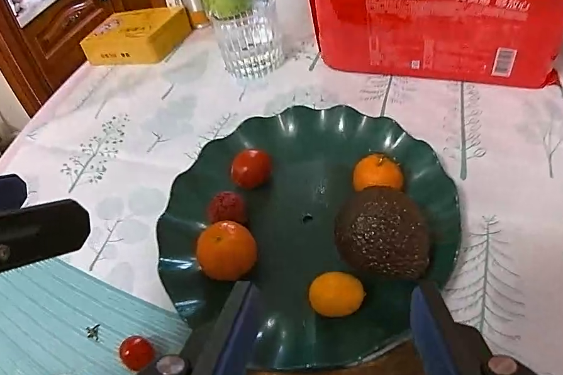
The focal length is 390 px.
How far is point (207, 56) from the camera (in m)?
0.502
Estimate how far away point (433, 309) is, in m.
0.101
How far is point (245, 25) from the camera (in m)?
0.408
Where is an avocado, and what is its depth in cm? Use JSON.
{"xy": [380, 230], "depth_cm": 24.3}
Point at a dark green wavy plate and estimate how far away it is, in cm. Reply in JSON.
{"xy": [314, 148], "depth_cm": 35.6}
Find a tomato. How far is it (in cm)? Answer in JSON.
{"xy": [251, 168], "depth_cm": 32.4}
